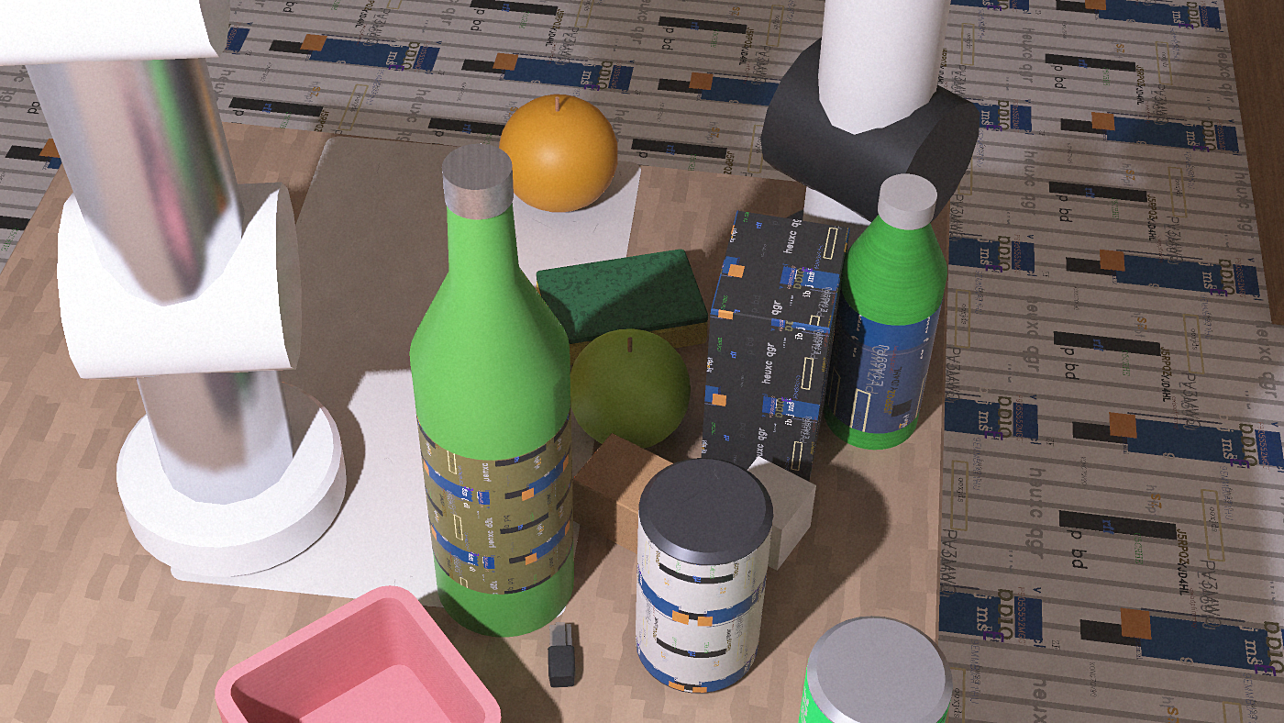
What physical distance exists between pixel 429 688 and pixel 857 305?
30.9 cm

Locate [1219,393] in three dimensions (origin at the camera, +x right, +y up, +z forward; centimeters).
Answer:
(68.6, -3.8, 207.1)

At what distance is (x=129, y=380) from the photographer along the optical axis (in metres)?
1.062

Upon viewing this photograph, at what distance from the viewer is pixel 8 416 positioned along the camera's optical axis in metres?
1.041

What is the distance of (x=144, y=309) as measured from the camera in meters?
0.834

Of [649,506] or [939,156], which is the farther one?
[939,156]

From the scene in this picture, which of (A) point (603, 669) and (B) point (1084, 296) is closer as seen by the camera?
(A) point (603, 669)

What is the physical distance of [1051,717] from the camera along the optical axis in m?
1.767

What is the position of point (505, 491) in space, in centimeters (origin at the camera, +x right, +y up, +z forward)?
(-6.6, -6.3, 84.9)

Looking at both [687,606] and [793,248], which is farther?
[793,248]

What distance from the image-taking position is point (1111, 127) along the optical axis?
2.403 meters

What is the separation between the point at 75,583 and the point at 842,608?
422 mm

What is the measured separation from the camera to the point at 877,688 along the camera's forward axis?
781 millimetres

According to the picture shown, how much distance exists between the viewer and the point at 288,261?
883 mm

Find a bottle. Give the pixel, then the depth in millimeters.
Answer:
[493,417], 807 millimeters

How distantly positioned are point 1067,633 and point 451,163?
1267 millimetres

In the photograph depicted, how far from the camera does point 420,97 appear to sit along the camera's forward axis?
2.421m

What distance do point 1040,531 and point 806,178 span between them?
101.6 centimetres

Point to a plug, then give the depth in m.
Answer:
(561, 656), 0.919 m
